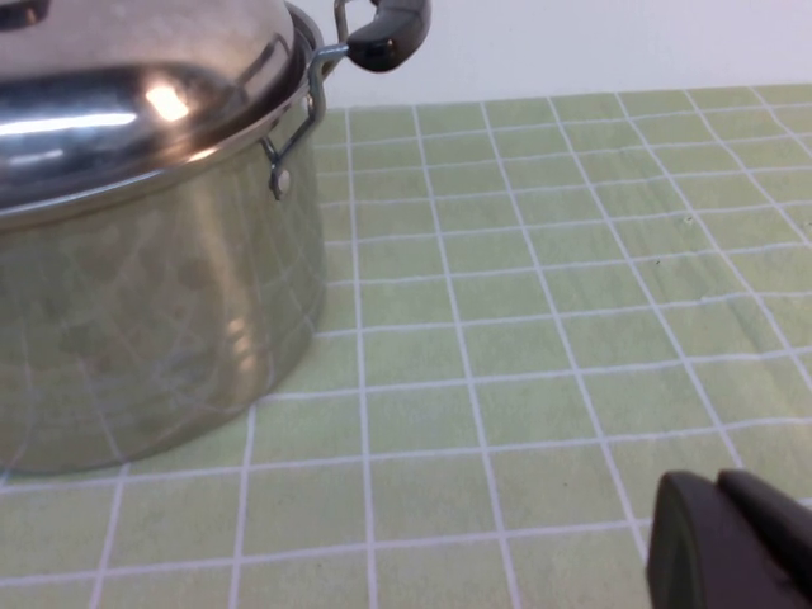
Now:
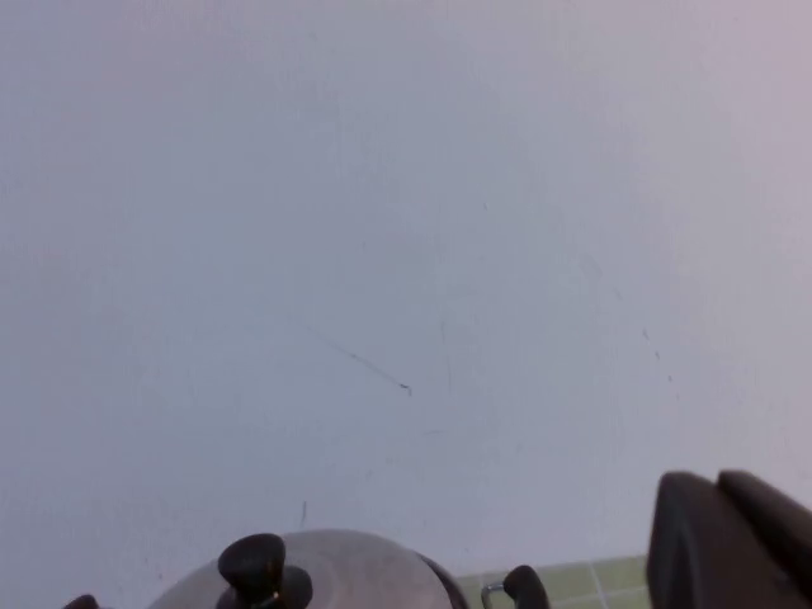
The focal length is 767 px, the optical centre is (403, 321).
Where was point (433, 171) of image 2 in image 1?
out of view
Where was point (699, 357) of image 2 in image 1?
out of view
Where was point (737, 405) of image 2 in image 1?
out of view
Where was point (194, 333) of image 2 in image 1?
out of view
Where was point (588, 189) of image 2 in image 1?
out of view
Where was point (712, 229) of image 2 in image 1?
out of view
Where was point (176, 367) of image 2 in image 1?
out of view
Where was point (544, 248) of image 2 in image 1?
out of view
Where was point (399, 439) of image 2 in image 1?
out of view
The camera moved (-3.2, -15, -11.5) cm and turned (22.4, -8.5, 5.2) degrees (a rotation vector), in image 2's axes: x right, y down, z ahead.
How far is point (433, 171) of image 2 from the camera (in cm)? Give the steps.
Same point in image 1: out of view, so can't triangulate
Depth by eye ≈ 56.5 cm
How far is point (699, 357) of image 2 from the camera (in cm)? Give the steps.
Same point in image 1: out of view, so can't triangulate
Depth by eye ≈ 63.2 cm
